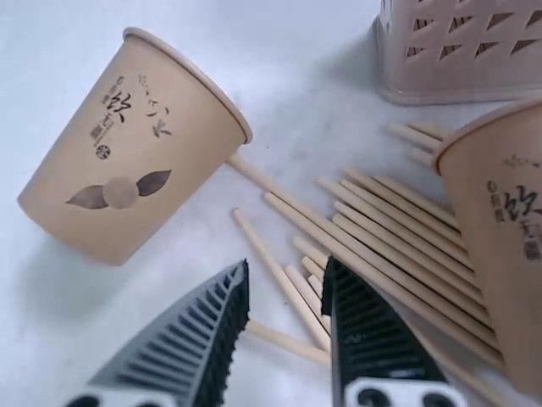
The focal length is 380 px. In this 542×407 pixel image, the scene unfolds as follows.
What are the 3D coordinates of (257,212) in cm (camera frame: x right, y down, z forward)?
(-0.2, 0.6, 17.3)

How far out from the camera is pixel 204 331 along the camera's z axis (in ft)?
0.318

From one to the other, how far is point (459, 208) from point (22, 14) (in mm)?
273

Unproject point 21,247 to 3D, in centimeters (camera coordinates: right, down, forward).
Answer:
(-11.4, 2.3, 18.2)

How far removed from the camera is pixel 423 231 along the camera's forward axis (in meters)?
0.158

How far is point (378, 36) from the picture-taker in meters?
0.193

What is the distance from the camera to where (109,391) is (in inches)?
3.06

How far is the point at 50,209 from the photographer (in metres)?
0.134

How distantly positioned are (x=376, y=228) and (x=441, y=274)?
3.0 centimetres

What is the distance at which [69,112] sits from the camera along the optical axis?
209mm

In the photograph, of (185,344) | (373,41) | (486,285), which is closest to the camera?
(185,344)

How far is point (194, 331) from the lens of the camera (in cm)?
9.8

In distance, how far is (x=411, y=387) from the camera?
77 millimetres

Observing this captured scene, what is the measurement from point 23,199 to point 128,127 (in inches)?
1.83

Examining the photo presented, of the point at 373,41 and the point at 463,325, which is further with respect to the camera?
the point at 373,41

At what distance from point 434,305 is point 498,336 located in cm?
2.8

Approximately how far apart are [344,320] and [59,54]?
0.220 meters

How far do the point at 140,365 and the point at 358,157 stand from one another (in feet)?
0.422

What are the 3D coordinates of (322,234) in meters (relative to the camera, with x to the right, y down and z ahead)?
(0.025, 0.015, 0.162)

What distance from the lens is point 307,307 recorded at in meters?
0.151

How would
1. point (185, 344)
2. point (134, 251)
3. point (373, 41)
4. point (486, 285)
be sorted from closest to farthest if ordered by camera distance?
point (185, 344) → point (486, 285) → point (134, 251) → point (373, 41)

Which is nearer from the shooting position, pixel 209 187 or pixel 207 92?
pixel 207 92
